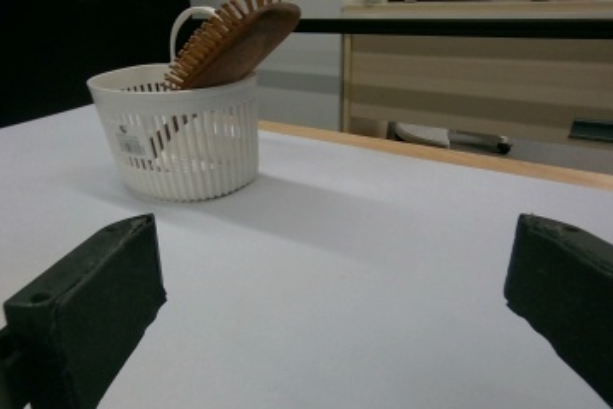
Question: Looking at the basket, how wide is it?
Answer: It's about 13.2 cm across.

Question: Give me the range from the camera to the basket.
Answer: The depth is 30.2 cm.

Question: what's the real distance the basket seen at (181, 132) to the handle seen at (176, 28)
Answer: About 14.4 cm.

Question: What distance separates the wooden hairbrush from the camera?
Answer: About 26.1 cm.

